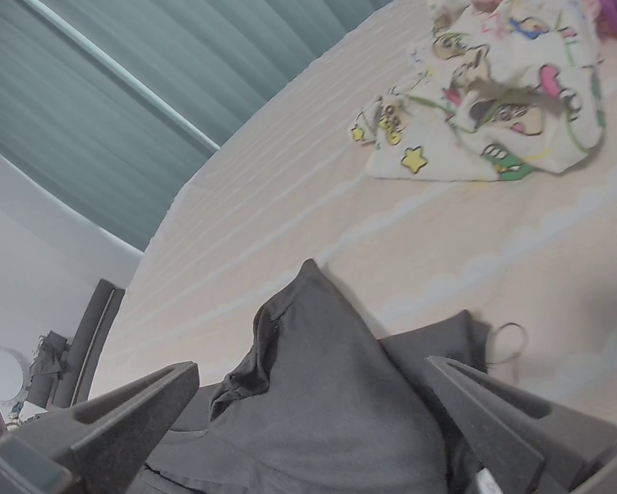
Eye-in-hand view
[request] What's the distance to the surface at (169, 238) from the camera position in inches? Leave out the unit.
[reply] 32.4
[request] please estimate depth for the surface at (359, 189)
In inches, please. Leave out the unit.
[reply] 9.7
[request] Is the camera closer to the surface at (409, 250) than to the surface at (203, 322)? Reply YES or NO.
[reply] YES
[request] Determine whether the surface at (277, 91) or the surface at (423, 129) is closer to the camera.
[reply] surface at (423, 129)
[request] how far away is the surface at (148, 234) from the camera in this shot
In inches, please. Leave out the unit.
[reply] 82.5
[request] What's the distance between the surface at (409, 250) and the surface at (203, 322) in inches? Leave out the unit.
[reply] 11.4
